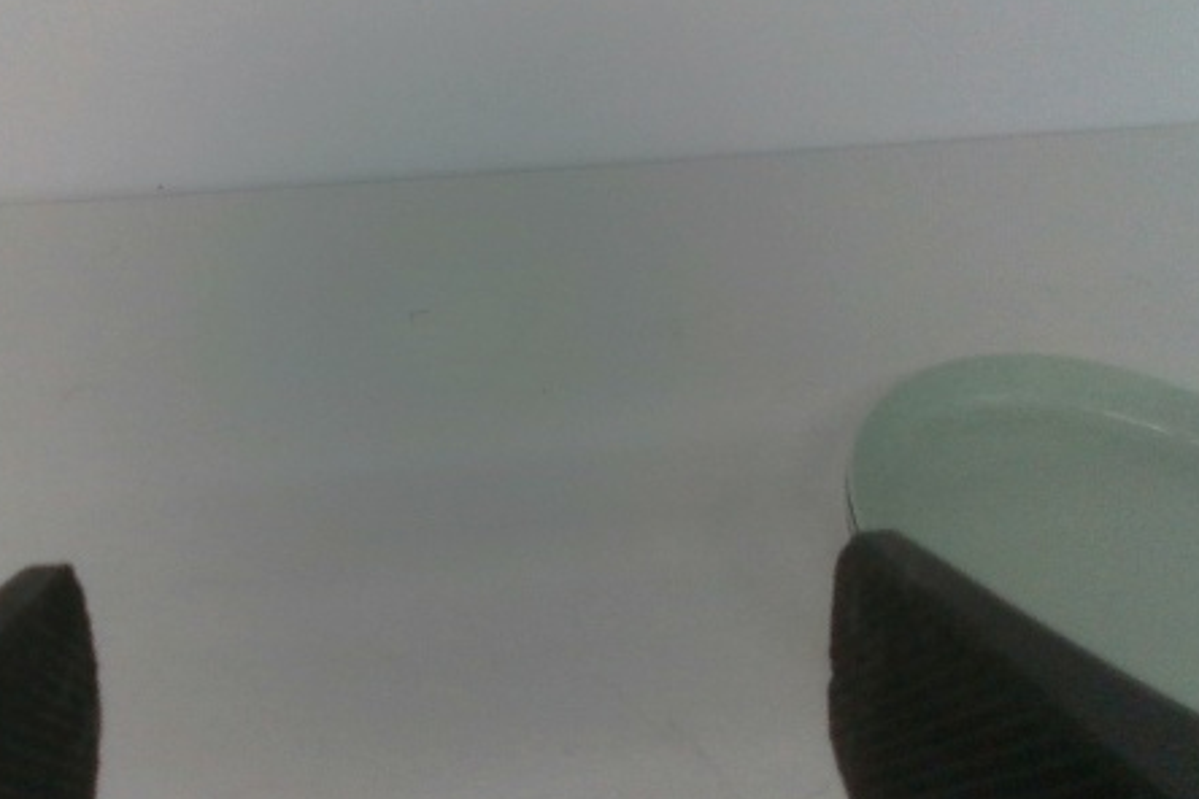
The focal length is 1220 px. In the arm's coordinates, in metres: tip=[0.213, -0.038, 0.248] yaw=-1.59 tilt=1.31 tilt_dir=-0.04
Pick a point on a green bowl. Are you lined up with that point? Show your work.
Green bowl: pixel (1084, 511)
Where the gripper would land, going straight down: below the picture
Error right in the picture: about 0.255 m
Error up in the picture: about 0.253 m
Picture right, in the arm's axes = (cos(yaw), sin(yaw)) = (cos(-1.59), sin(-1.59)) = (-0.019, -1.000)
Picture up, in the arm's axes = (-sin(yaw), cos(yaw)) = (1.000, -0.019)
Move = error right * picture right + error up * picture up = 0.255 * (-0.019, -1.000) + 0.253 * (1.000, -0.019) = (0.248, -0.260) m
Target = tip + move = (0.213, -0.038) + (0.248, -0.260) = (0.461, -0.298) m
Length of the move = sqrt(0.248^2 + (-0.260)^2) = 0.359 m
Lined up (within 0.02 m)? 0.359 >= 0.02, so no
